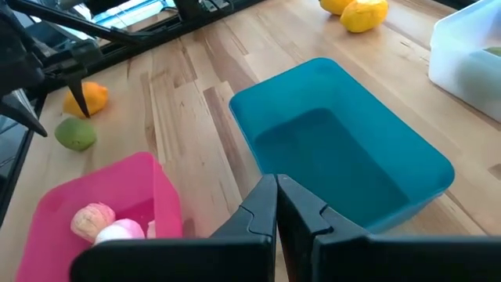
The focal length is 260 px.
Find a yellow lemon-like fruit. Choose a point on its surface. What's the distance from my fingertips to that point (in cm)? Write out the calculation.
Where the fingertips would meet: pixel (280, 185), depth: about 10.9 cm
Yellow lemon-like fruit: pixel (365, 12), depth: about 37.9 cm
Ahead = object depth - fingertip depth = 37.9 - 10.9 = 27.0 cm
Right of the fingertips: about 15.5 cm
Down from the fingertips: about -21.3 cm
Straight-line distance = sqrt(ahead^2 + right^2 + down^2) = sqrt(27.0^2 + 15.5^2 + (-21.3)^2) = 37.7 cm
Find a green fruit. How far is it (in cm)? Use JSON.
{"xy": [73, 133], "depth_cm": 37.3}
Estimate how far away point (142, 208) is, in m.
0.291
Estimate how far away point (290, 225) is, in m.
0.079
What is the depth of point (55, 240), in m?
0.253
